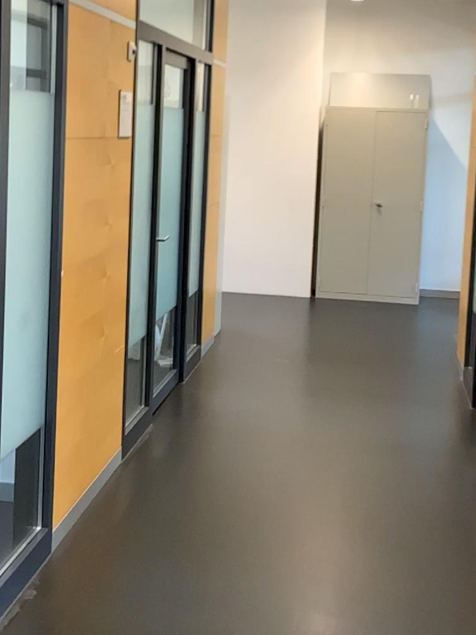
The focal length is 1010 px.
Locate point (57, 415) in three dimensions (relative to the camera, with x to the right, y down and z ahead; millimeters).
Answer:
(-694, 372, 3902)

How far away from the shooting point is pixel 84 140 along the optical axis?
4.10 meters

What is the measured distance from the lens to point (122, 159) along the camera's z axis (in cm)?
461

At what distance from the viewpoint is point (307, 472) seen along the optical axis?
490cm

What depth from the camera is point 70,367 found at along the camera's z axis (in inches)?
164

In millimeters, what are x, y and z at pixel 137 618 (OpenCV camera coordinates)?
(-334, 987, 3438)

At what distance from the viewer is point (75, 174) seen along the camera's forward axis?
4032mm

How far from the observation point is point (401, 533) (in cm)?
422

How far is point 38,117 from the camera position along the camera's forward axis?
11.6 ft

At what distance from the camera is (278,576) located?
12.5 ft

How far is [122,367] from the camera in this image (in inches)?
194

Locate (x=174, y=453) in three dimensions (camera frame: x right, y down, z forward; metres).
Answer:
(-0.31, 0.67, 5.09)
